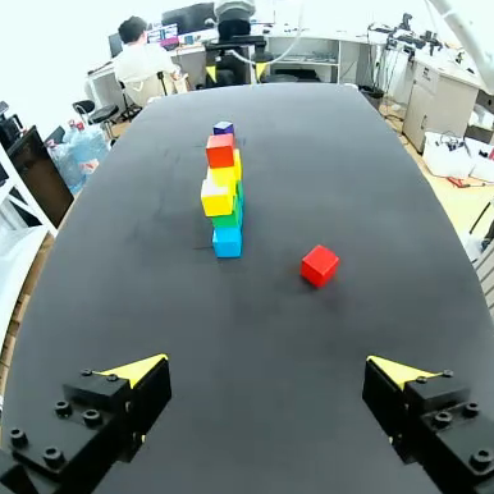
Question: In this photo, which edge of the red cube at column 320, row 262 faces toward the bright yellow cube at column 218, row 199: right or left? Format: JSON
Answer: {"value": "left"}

Question: If the robot grabbed the red cube at column 320, row 262 when it meant to grab the bright yellow cube at column 218, row 199, did it err to the left or right? Format: JSON
Answer: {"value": "right"}

